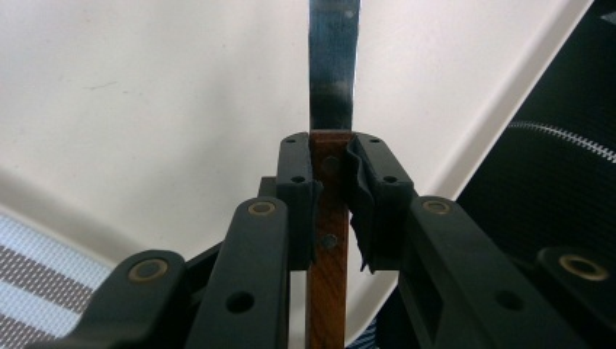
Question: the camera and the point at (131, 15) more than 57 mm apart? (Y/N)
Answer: Y

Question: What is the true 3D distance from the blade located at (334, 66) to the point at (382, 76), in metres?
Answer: 0.072 m

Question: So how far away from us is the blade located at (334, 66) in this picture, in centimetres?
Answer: 9.1 cm

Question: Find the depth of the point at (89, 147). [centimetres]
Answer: 11.8 cm

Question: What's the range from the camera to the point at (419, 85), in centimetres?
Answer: 16.3 cm

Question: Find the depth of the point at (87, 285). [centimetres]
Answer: 12.8 cm

